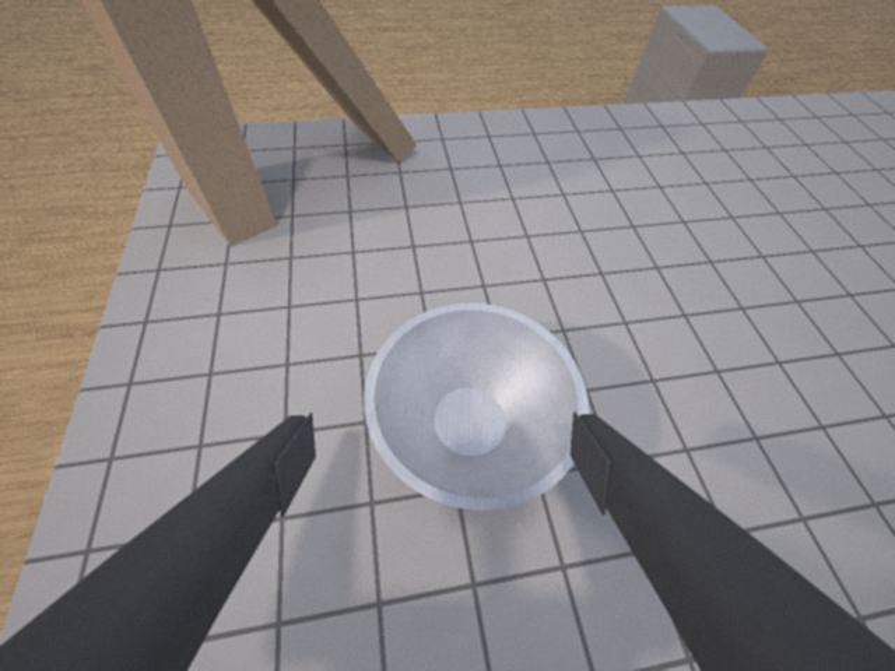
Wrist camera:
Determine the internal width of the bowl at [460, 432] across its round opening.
about 83 mm
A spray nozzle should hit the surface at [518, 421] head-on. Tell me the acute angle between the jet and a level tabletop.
about 45°
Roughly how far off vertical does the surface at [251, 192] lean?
about 0°
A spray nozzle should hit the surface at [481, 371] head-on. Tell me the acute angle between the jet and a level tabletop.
about 44°
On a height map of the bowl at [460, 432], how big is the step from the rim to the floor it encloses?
about 31 mm
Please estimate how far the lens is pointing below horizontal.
about 57°
